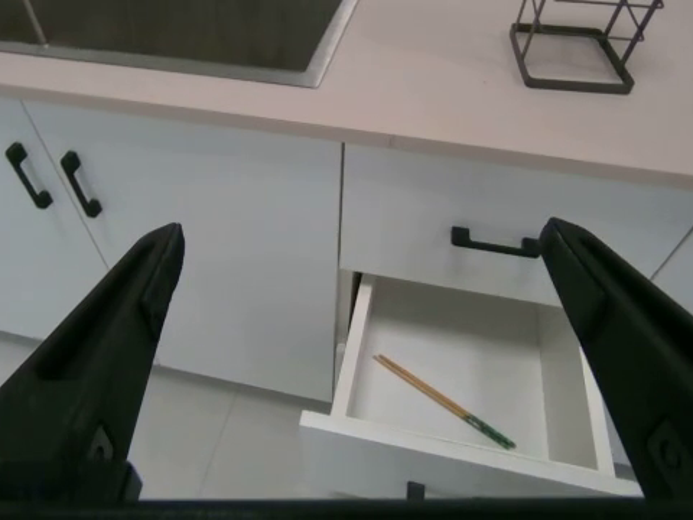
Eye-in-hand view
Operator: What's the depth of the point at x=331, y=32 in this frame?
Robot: 639 mm
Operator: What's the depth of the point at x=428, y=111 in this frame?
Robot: 502 mm
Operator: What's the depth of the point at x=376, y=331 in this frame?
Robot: 796 mm
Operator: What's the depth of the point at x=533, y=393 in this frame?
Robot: 744 mm
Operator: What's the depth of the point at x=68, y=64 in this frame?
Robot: 555 mm
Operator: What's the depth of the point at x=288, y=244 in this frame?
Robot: 641 mm
